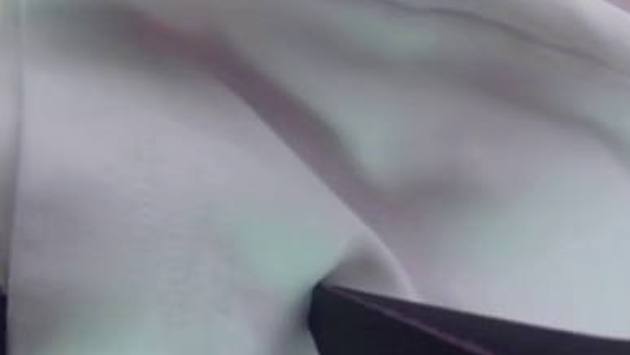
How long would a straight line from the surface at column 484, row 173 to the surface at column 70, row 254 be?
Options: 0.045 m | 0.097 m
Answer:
0.097 m
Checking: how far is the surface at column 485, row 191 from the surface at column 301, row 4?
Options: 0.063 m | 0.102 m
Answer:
0.063 m
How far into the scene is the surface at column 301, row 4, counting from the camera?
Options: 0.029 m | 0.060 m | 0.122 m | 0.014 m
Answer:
0.122 m
